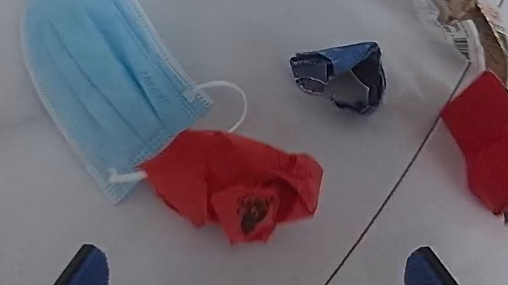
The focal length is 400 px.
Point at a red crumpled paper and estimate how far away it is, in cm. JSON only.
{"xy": [237, 185], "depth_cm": 16.0}
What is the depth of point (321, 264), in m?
0.197
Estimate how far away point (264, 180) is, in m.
0.155
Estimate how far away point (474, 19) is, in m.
0.206
